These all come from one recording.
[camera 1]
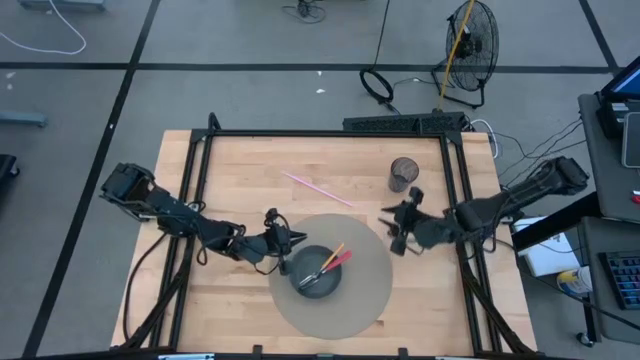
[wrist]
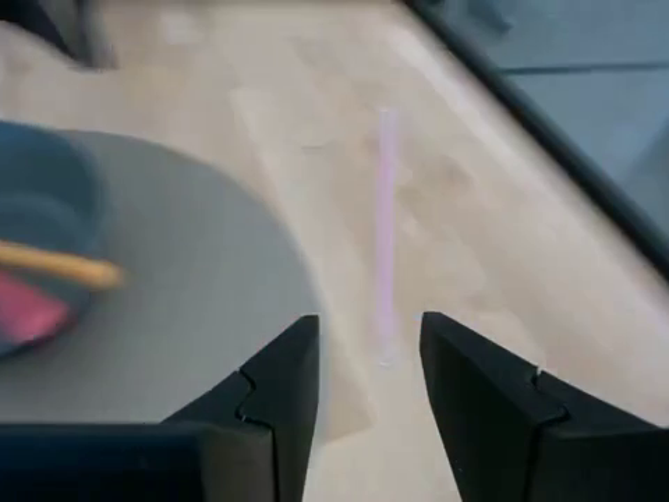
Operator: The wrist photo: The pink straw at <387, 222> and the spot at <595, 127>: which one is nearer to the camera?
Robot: pink straw at <387, 222>
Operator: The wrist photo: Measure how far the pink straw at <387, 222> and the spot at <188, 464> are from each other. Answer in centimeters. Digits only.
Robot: 36.3
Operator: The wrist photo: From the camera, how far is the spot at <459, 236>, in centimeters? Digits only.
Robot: 39.8
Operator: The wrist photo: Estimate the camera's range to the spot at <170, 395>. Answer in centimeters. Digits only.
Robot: 26.3
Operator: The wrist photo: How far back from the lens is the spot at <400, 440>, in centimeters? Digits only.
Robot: 27.4
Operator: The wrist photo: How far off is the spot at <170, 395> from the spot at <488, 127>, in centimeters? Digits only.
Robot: 44.1
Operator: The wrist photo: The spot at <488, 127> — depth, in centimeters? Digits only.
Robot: 52.3
